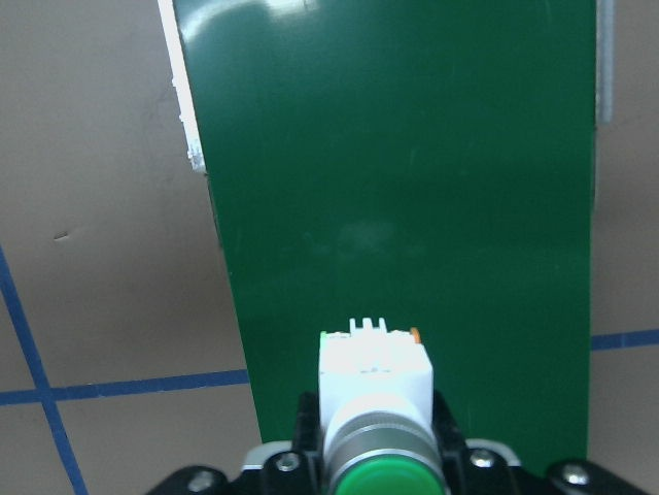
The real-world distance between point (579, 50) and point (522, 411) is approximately 147mm.
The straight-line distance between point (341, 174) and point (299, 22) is 56mm.
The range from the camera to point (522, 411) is 207mm.
